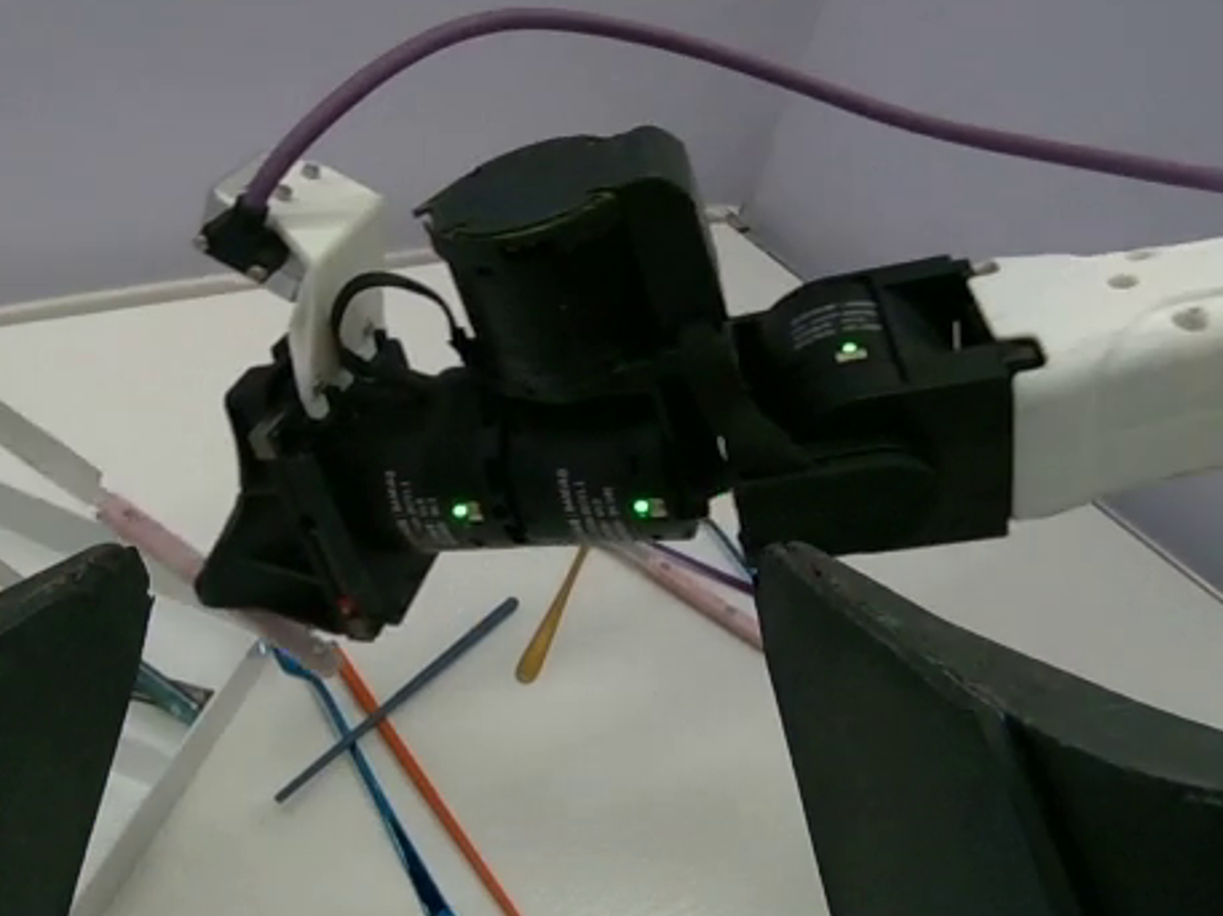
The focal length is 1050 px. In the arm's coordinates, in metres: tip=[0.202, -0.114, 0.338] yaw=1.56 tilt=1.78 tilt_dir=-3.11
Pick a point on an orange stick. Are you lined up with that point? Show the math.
Orange stick: pixel (461, 842)
Spot straight below the gripper: below the picture
Offset right in the picture ≈ 0.058 m
Offset up in the picture ≈ 0.158 m
Picture right, in the arm's axes = (cos(yaw), sin(yaw)) = (cos(1.56), sin(1.56)) = (0.011, 1.000)
Picture up, in the arm's axes = (-sin(yaw), cos(yaw)) = (-1.000, 0.011)
Move = offset right × picture right + offset up × picture up = 0.058 × (0.011, 1.000) + 0.158 × (-1.000, 0.011) = (-0.157, 0.060) m
Goal = tip + move = (0.202, -0.114) + (-0.157, 0.060) = (0.045, -0.054) m
Distance to move = √((-0.157)² + 0.060²) = 0.168 m
Lined up (within 0.02 m)? 0.168 ≥ 0.02, so no
